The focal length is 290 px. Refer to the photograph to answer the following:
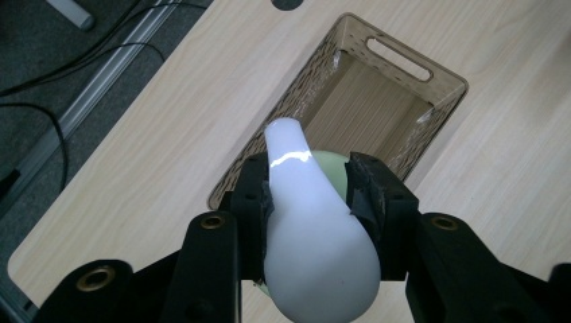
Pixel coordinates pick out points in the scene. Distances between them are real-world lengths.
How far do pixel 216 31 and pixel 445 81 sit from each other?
12.07 inches

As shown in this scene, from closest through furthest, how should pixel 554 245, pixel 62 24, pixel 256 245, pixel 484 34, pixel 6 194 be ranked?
pixel 256 245 → pixel 554 245 → pixel 484 34 → pixel 6 194 → pixel 62 24

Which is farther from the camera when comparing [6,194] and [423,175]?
[6,194]

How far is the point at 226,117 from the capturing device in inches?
15.66

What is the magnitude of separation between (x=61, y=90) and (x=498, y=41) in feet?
4.570

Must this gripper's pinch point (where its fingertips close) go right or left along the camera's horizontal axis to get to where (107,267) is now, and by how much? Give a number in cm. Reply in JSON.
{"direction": "left", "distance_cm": 4.6}

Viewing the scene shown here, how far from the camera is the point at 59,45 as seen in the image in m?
1.167

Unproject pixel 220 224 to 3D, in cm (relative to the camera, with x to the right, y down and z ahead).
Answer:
(-1.6, 1.5, 7.2)

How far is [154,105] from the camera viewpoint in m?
0.411

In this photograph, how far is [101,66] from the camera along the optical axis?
113.6 cm

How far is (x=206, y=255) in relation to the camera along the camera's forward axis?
6.0 cm

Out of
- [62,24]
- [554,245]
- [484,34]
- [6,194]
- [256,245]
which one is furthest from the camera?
[62,24]

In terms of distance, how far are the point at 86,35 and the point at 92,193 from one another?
3.521 feet

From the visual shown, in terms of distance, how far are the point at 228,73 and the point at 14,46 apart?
4.386ft

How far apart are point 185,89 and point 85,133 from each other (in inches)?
36.83

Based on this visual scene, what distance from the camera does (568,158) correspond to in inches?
13.70

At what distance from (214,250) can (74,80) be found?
139.4cm

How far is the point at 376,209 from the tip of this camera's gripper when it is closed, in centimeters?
3.3

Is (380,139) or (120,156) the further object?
(120,156)

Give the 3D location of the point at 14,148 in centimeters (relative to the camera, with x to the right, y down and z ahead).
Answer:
(-105.6, -5.1, 112.9)

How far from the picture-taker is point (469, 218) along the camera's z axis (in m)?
0.350

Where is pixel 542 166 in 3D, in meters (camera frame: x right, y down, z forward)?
(0.309, 0.005, 0.350)

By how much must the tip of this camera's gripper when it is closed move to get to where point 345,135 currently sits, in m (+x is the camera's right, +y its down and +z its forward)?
(0.068, -0.042, 0.265)

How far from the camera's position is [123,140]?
41.0 centimetres

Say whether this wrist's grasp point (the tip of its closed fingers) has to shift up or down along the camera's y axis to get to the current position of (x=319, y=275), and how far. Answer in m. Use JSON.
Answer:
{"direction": "down", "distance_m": 0.022}

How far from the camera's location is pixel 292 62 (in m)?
0.397

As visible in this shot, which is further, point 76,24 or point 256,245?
point 76,24
